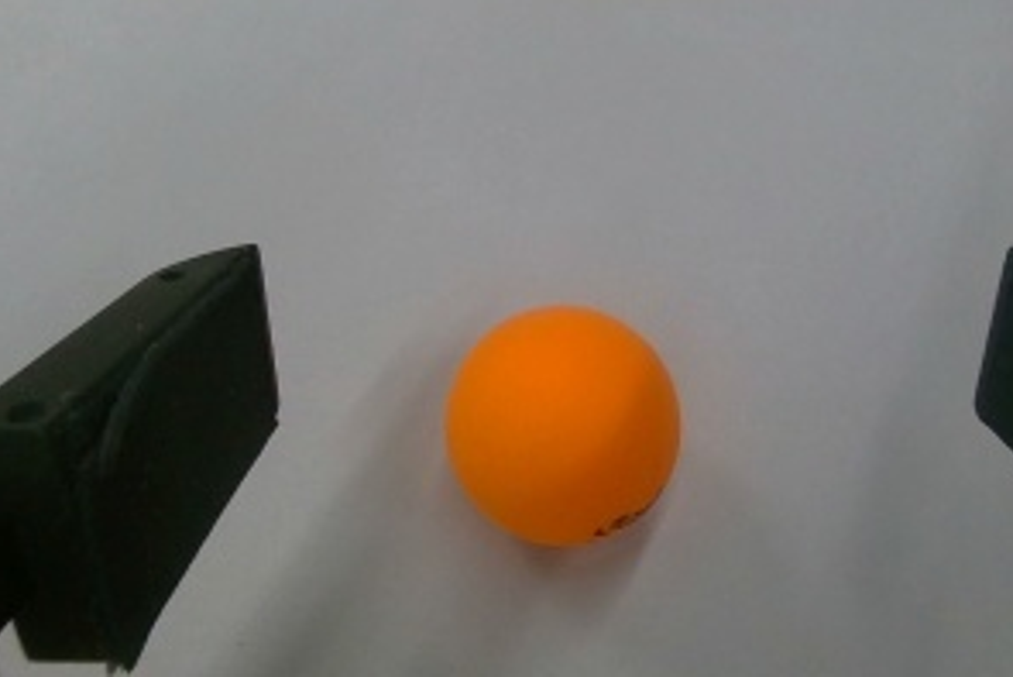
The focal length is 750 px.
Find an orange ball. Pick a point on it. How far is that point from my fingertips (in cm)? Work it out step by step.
Where the fingertips would meet: at (612, 278), depth ≈ 11.2 cm
Orange ball: at (564, 396), depth ≈ 11.3 cm
Ahead = object depth − fingertip depth = 11.3 − 11.2 = 0.1 cm
Right of the fingertips ≈ -0.7 cm
Down from the fingertips ≈ 1.8 cm
Straight-line distance = √(ahead² + right² + down²) = √(0.1² + (-0.7)² + 1.8²) = 1.9 cm
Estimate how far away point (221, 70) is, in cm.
18.3
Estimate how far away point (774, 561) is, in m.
0.142
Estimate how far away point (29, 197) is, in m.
0.160
